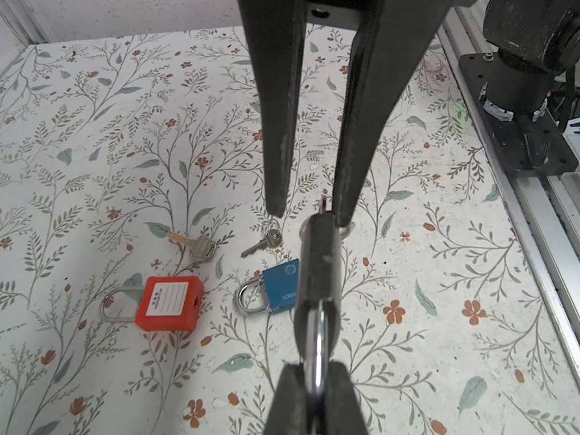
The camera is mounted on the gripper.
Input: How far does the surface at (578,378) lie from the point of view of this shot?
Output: roughly 26.0 cm
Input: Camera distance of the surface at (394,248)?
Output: roughly 33.4 cm
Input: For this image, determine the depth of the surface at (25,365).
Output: roughly 33.1 cm
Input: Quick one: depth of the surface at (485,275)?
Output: roughly 30.7 cm
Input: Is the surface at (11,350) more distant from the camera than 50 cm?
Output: no
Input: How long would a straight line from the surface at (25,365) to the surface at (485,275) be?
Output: roughly 39.4 cm
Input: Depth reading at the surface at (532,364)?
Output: roughly 26.9 cm
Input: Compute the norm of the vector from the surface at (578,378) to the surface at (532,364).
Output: roughly 3.0 cm
